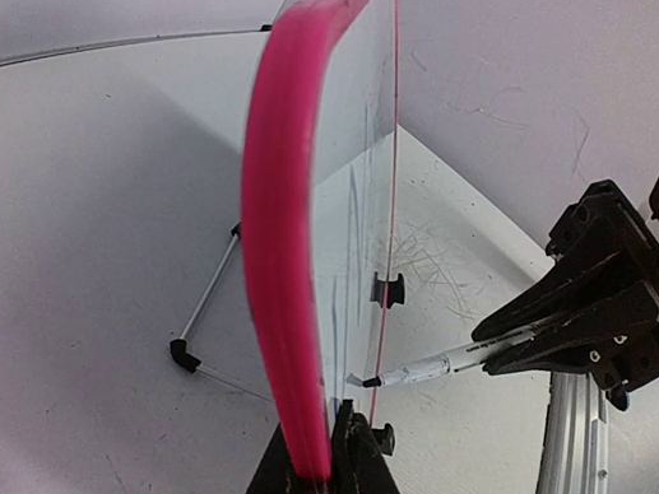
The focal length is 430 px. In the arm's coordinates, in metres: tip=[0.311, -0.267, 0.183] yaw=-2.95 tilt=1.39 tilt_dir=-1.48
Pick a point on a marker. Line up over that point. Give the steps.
Marker: at (470, 355)
Where the gripper would land: below the image
Gap right in the image ≈ 0.074 m
Gap up in the image ≈ 0.049 m
Image right, in the arm's axes = (cos(yaw), sin(yaw)) = (cos(-2.95), sin(-2.95)) = (-0.982, -0.190)
Image up, in the arm's axes = (-sin(yaw), cos(yaw)) = (0.190, -0.982)
Move = gap right × image right + gap up × image up = 0.074 × (-0.982, -0.190) + 0.049 × (0.190, -0.982) = (-0.063, -0.062) m
Goal = tip + move = (0.311, -0.267) + (-0.063, -0.062) = (0.248, -0.329) m
Distance to move = √((-0.063)² + (-0.062)²) = 0.088 m
Lined up already (within 0.02 m)? 0.088 ≥ 0.02, so no
